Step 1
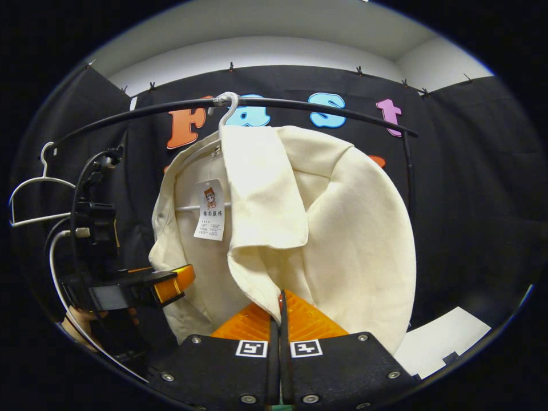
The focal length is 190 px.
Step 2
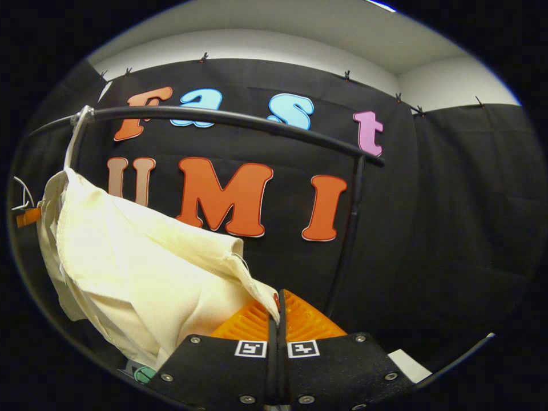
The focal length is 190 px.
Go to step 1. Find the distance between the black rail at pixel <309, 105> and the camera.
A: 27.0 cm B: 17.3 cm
A: 27.0 cm
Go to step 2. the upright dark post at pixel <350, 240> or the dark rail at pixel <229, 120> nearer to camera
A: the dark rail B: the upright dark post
A: the dark rail
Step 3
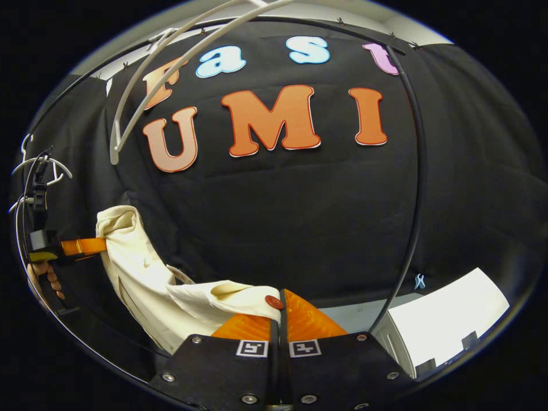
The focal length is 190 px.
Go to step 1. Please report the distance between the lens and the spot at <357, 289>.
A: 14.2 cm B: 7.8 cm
A: 14.2 cm
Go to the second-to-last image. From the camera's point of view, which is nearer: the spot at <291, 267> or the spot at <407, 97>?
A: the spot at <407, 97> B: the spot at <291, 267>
B: the spot at <291, 267>
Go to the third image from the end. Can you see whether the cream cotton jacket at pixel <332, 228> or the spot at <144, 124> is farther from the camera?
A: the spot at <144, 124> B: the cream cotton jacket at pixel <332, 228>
A: the spot at <144, 124>
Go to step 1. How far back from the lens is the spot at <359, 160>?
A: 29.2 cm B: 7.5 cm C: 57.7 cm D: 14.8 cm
D: 14.8 cm
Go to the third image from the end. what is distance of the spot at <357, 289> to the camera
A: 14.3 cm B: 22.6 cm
A: 14.3 cm
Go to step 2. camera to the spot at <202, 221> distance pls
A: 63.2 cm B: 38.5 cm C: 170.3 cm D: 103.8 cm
A: 63.2 cm
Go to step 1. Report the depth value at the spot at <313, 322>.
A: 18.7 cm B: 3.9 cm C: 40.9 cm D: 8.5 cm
D: 8.5 cm
